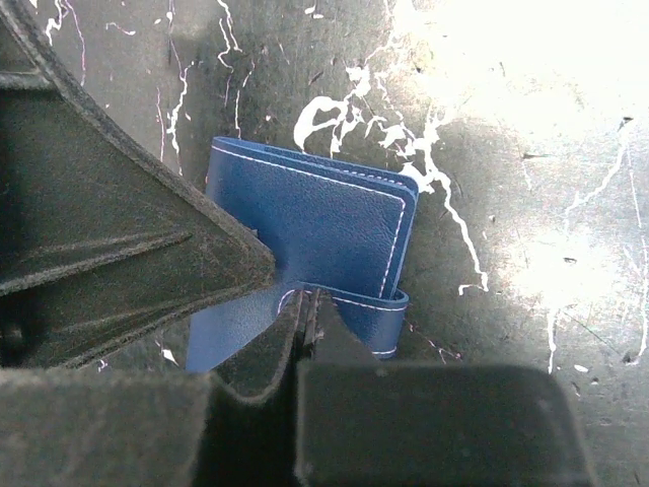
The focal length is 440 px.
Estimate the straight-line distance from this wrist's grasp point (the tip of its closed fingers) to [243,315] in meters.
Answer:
0.030

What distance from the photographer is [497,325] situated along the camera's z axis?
0.156m

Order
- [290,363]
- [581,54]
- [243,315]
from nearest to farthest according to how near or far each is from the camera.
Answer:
[290,363], [581,54], [243,315]

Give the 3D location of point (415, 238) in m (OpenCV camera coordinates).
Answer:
(0.032, -0.002, 0.156)

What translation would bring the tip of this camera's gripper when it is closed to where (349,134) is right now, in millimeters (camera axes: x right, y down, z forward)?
(14, -57, 4)

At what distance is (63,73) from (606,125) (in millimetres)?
145

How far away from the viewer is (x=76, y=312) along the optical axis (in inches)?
4.15

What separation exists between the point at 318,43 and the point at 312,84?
0.013 meters

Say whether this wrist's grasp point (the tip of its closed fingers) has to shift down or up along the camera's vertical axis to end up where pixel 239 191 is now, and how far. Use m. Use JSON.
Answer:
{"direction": "up", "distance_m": 0.037}

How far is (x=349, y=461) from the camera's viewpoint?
0.097 ft

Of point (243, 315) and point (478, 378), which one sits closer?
point (478, 378)

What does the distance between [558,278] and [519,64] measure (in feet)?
0.233

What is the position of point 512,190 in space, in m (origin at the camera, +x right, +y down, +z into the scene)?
(0.062, -0.018, 0.144)

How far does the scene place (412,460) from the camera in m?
0.030

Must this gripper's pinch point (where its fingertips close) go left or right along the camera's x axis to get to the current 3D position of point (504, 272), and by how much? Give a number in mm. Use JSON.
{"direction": "right", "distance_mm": 68}

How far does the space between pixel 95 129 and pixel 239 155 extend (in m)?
0.059

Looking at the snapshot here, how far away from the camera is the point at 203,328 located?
17.1cm

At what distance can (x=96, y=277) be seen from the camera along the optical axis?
0.105m

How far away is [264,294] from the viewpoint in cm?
15.8

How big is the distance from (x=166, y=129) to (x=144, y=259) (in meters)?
0.077

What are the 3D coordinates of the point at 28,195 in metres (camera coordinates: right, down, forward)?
(-0.060, -0.010, 0.090)

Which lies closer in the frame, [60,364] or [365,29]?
[60,364]

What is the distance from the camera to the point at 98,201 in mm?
99

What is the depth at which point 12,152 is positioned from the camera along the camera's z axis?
85mm

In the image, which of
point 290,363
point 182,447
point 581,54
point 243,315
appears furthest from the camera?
point 243,315

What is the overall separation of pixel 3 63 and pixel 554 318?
16.5cm

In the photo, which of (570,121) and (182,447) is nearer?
(182,447)
